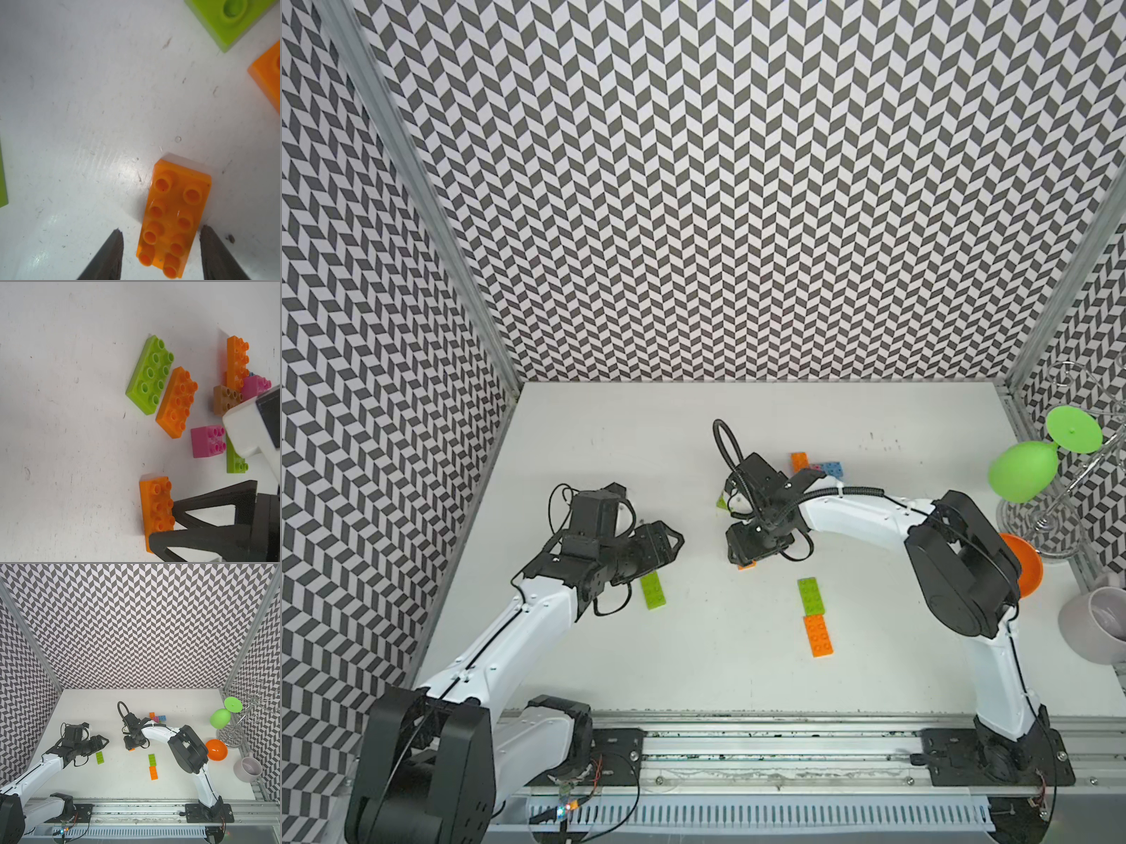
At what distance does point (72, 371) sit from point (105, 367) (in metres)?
0.034

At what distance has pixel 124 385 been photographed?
23.2cm

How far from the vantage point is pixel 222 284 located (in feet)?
1.277

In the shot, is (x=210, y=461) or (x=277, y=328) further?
(x=277, y=328)

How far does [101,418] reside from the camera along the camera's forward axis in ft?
0.680

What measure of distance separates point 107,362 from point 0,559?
0.547 feet

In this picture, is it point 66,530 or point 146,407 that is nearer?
point 66,530

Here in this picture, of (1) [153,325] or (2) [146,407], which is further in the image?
(1) [153,325]

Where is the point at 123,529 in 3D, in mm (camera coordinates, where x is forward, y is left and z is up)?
(208, 14, -89)

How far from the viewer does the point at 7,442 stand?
5.80 inches

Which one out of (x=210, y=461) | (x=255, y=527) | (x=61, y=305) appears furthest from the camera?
(x=210, y=461)

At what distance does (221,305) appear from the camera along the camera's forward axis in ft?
1.260

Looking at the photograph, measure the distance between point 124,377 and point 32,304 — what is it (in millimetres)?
93

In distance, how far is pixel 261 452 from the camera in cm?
17.2

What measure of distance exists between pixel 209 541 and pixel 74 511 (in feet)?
0.325

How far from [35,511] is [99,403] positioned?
0.097m

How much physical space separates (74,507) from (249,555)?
0.121m

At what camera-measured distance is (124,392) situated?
9.11 inches

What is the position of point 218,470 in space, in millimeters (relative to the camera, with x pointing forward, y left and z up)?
(334, -96, -60)

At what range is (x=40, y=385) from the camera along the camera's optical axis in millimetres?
172

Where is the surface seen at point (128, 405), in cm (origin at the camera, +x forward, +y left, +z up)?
(23.4, 1.1, 1.2)

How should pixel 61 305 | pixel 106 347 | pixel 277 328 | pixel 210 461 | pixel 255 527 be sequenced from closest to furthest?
pixel 255 527 < pixel 61 305 < pixel 106 347 < pixel 210 461 < pixel 277 328

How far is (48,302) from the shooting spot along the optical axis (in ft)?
0.615
